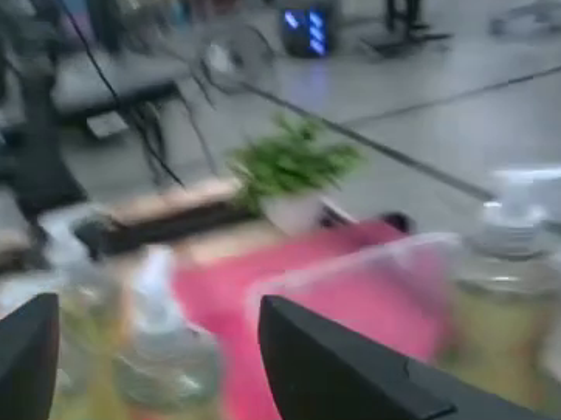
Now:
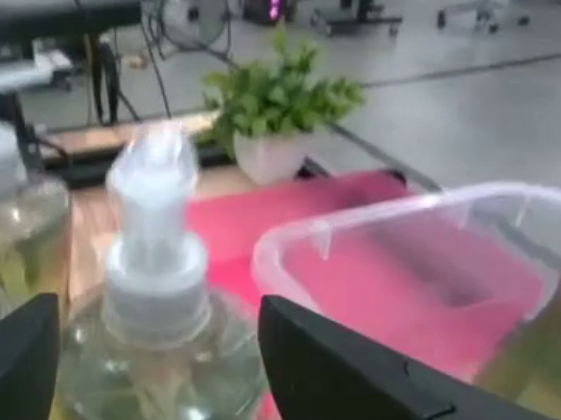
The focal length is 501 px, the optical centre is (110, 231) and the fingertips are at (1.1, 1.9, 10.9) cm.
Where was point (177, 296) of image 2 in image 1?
[169, 334]
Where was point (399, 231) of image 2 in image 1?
[393, 267]
